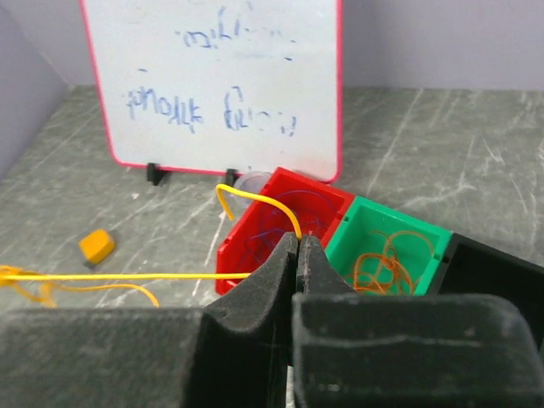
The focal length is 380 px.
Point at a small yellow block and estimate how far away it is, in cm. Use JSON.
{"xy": [98, 243], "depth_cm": 58.3}
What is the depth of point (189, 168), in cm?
61.4
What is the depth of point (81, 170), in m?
0.711
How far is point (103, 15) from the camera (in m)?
0.574
